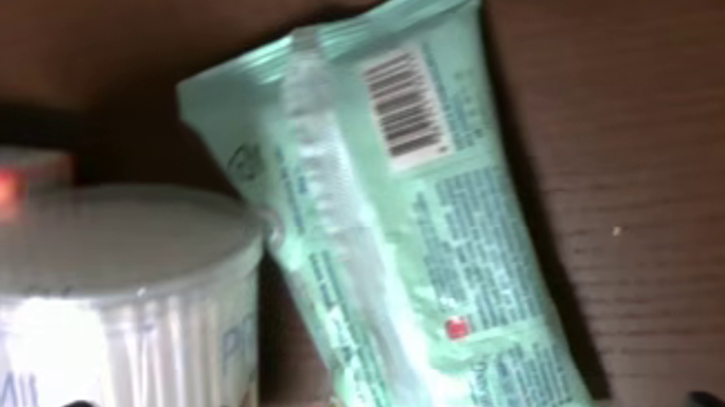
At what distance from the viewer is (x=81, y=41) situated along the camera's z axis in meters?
0.219

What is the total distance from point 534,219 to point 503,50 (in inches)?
1.83

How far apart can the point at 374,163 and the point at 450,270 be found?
33 millimetres

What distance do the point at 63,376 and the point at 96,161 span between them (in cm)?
8.9

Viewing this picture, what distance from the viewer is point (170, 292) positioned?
0.162m

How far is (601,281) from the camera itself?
0.642ft

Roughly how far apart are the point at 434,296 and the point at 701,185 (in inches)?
2.92

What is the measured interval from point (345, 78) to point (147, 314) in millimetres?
74

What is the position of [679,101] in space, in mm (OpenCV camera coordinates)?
(80, -26, 178)

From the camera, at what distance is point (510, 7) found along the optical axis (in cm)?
18.3

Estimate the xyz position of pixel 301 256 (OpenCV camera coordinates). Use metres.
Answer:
(-0.016, 0.014, 0.189)

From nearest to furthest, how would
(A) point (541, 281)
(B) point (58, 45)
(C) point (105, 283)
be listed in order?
(C) point (105, 283) < (A) point (541, 281) < (B) point (58, 45)

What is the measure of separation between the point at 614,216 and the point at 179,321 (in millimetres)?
114

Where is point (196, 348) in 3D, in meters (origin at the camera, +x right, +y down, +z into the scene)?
(-0.038, 0.034, 0.169)

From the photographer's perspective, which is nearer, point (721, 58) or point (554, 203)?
point (721, 58)

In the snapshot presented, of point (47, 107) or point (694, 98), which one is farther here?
point (47, 107)

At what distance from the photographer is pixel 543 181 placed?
19.3 cm

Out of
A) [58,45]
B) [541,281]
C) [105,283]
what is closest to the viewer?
[105,283]

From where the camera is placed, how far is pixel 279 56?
190 millimetres

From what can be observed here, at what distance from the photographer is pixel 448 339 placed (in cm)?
18.7

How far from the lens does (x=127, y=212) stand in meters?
0.201

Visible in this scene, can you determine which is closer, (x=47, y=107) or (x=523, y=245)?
(x=523, y=245)

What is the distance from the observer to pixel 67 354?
158 millimetres
